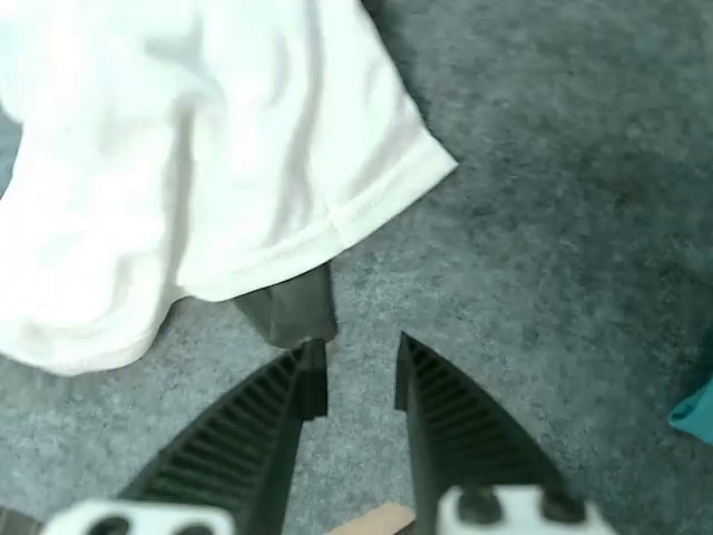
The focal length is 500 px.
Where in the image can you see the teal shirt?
[697, 407]

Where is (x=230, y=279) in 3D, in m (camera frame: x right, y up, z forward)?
(-0.058, -0.005, 0.233)

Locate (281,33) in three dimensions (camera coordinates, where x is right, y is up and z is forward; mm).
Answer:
(-28, 90, 194)

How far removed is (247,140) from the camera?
20.4 centimetres

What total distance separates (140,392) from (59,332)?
0.170 feet

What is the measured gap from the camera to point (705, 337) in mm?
239

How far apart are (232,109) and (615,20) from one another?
173mm

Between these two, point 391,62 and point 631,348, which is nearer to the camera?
point 391,62

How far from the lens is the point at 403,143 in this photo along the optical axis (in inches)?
8.79

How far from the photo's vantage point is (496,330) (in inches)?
9.61

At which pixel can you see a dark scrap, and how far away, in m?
(292, 307), 0.238 m

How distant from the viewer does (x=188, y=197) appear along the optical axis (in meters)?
0.215

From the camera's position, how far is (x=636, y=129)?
22.9 centimetres

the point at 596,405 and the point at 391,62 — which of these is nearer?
the point at 391,62

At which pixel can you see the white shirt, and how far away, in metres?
(189, 168), 0.209 metres

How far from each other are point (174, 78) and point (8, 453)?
0.735ft

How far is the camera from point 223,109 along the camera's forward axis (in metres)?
0.201

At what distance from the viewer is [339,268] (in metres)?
0.245

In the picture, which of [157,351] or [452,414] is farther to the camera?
[157,351]

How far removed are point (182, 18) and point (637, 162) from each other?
0.665ft
